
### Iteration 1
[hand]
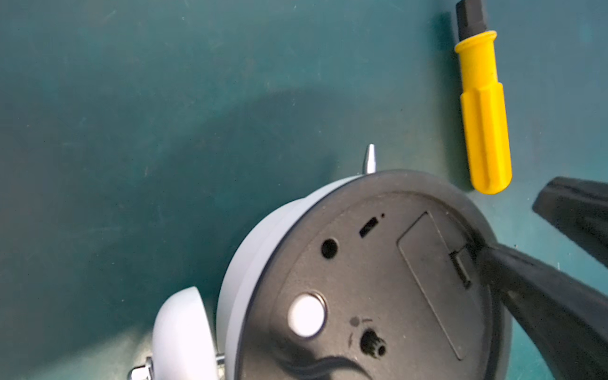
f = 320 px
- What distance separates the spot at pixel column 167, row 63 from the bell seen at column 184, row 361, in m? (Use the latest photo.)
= 0.103
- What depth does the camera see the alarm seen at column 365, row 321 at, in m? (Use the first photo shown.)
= 0.109

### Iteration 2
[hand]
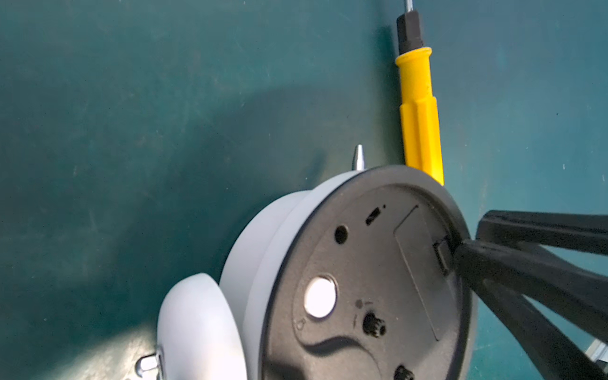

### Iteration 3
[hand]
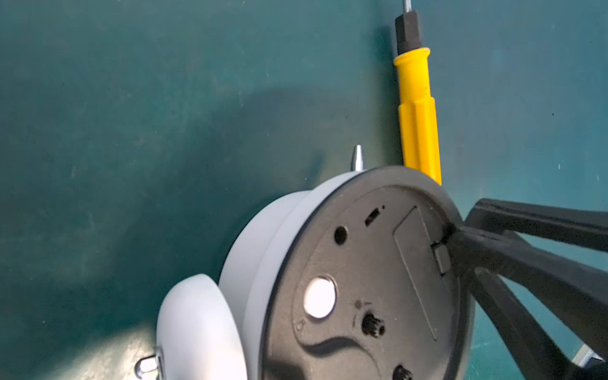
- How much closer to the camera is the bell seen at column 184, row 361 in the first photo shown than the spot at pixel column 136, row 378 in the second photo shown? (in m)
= 0.023

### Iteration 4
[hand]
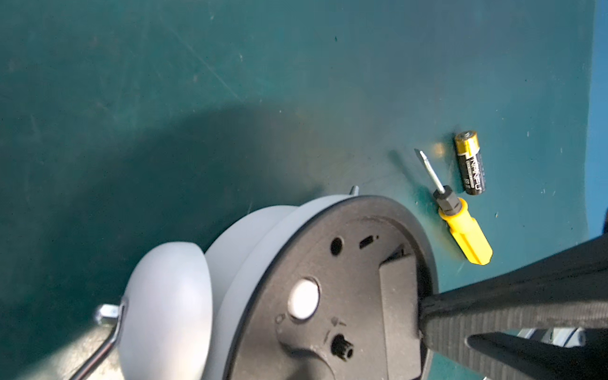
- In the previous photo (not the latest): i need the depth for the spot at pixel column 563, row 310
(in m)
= 0.123
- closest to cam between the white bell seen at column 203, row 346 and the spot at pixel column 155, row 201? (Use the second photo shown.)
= white bell seen at column 203, row 346
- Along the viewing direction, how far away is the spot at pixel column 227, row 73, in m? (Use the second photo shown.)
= 0.132
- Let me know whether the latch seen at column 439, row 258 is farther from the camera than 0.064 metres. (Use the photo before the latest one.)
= Yes.
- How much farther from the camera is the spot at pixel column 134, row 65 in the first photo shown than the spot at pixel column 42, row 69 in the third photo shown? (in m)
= 0.025
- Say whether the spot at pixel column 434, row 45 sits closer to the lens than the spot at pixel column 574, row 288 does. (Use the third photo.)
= No.
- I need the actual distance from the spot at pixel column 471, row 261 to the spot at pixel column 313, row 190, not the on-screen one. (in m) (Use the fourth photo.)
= 0.195
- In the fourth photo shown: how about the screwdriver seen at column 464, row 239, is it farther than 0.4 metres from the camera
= No.
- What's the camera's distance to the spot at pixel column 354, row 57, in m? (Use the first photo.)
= 0.165
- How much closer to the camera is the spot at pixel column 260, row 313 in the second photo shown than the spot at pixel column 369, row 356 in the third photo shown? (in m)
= 0.030
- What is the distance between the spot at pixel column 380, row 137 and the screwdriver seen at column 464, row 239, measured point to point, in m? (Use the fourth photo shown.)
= 0.122
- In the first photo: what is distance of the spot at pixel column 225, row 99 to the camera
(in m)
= 0.133
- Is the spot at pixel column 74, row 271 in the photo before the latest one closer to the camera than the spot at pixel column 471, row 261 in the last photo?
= Yes.
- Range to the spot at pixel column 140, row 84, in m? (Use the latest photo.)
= 0.107
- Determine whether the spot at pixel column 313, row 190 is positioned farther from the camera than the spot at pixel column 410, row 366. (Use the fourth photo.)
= Yes.
